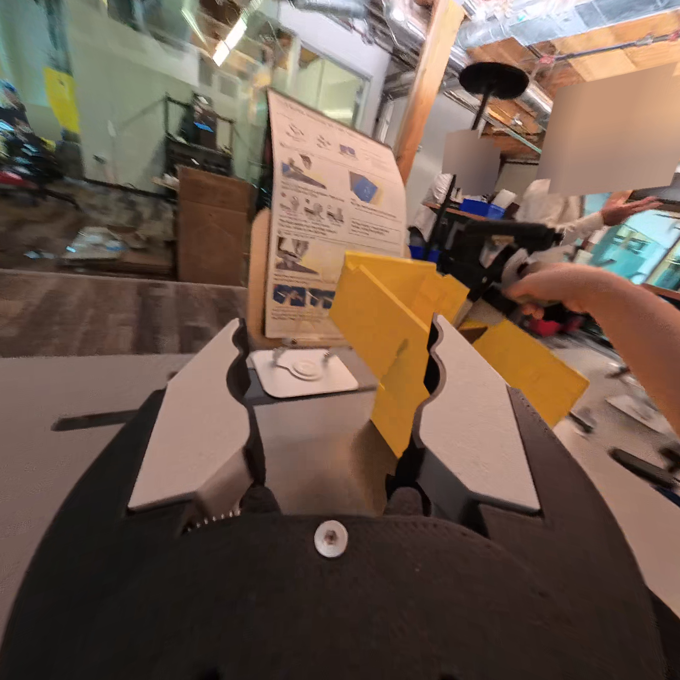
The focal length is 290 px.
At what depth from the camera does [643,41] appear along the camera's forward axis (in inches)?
96.82

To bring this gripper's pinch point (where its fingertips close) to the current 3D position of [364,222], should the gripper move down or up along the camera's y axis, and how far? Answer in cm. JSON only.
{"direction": "up", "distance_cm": 21.0}

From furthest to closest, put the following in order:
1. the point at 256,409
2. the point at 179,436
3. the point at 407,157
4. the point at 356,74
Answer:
the point at 356,74 > the point at 407,157 > the point at 256,409 > the point at 179,436

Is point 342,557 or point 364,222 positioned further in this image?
point 364,222

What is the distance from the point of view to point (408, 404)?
34.0 cm

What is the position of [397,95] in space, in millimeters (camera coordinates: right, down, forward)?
(790, -3372, 3940)

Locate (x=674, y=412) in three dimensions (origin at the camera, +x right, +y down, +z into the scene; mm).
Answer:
(353, 76, 301)

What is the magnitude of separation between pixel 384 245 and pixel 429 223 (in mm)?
2752

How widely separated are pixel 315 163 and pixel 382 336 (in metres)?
0.353

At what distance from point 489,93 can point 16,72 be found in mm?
7440

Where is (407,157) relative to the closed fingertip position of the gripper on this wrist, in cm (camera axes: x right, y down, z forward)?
(67.0, -180.6, 269.2)

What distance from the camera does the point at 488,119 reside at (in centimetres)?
488.3

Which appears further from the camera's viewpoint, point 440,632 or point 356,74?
point 356,74

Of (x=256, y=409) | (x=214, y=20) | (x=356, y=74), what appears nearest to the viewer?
(x=256, y=409)

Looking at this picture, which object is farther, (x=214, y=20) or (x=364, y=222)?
(x=214, y=20)

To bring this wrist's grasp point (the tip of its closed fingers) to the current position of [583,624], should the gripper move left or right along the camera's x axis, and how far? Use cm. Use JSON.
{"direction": "right", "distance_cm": 3.8}

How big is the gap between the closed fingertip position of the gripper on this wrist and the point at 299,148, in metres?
0.460

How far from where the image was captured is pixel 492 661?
0.125 ft

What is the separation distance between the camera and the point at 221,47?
14.408ft

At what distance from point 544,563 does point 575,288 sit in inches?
15.82

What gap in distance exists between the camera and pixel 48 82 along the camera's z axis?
488.9 centimetres

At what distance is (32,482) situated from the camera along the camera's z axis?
333mm

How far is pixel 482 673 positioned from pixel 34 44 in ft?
27.196

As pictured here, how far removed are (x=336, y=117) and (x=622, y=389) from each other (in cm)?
457.1

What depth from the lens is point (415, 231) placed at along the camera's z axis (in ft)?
10.422

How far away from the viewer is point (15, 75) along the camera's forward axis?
4.672m

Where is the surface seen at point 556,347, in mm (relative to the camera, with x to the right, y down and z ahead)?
(3055, 103, 4032)
